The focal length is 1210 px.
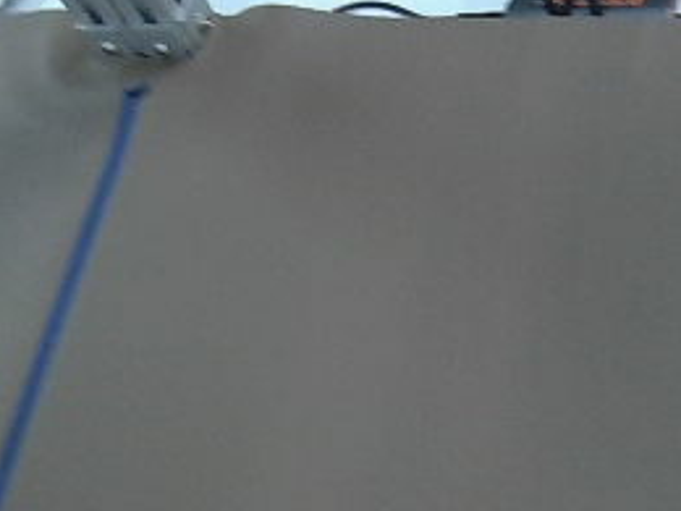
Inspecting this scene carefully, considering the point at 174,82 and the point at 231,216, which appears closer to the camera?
the point at 231,216

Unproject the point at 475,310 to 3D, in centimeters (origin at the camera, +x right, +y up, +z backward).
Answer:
(6.2, -2.5, -55.4)

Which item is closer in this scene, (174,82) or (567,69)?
(567,69)

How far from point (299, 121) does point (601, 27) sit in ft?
0.504

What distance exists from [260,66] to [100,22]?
0.274 feet

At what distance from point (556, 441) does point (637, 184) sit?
5.08 inches

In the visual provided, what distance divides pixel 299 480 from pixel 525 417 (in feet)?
0.341

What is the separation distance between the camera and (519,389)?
1.757 feet

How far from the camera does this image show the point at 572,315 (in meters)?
0.546

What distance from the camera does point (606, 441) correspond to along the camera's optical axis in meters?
0.510

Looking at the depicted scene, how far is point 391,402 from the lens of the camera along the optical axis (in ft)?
1.774

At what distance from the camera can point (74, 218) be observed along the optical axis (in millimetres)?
625

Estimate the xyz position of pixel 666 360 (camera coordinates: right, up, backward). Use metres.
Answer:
(0.141, -0.045, -0.518)

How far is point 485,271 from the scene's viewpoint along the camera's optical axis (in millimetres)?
561

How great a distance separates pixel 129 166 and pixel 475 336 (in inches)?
8.09

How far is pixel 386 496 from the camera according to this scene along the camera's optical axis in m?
0.522

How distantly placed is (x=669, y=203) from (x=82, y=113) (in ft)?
1.008

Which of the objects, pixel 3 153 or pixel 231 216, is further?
pixel 3 153

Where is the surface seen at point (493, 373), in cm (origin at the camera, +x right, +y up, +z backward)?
(6.9, -5.3, -54.0)

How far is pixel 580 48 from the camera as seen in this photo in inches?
23.34

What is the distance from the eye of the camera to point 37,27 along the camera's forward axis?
69.0 centimetres
